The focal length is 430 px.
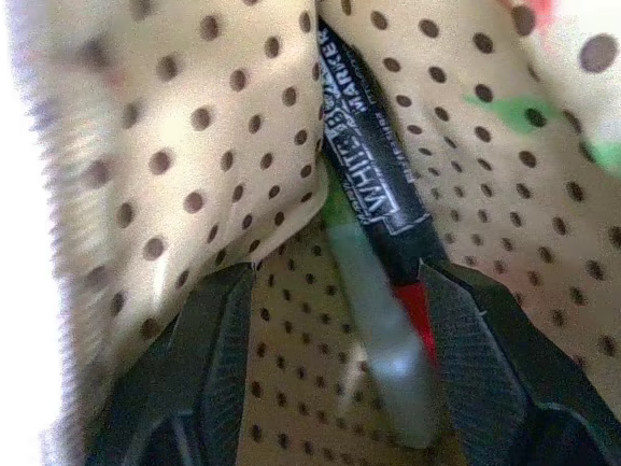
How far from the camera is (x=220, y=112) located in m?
0.08

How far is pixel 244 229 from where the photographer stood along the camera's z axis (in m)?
0.10

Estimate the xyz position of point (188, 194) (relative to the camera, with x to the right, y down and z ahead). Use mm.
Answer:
(-22, -7, 77)

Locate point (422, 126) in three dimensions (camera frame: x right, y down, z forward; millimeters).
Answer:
(33, -31, 124)

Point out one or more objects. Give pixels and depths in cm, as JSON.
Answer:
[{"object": "markers", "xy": [380, 249], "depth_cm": 14.1}]

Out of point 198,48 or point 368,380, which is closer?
point 198,48

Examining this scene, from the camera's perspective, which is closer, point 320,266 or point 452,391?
point 452,391

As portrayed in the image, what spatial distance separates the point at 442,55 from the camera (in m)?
0.09

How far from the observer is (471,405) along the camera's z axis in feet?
0.25

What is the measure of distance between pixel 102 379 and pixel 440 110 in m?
0.10

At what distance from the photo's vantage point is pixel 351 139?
0.427 feet

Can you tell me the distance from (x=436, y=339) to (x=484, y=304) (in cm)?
2.4

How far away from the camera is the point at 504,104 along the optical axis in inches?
3.58

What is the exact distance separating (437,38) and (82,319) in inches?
3.40

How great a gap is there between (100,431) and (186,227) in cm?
3.6

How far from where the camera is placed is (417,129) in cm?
12.7

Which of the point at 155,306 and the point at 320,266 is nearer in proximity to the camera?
the point at 155,306

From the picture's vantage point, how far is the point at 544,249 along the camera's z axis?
10.9cm
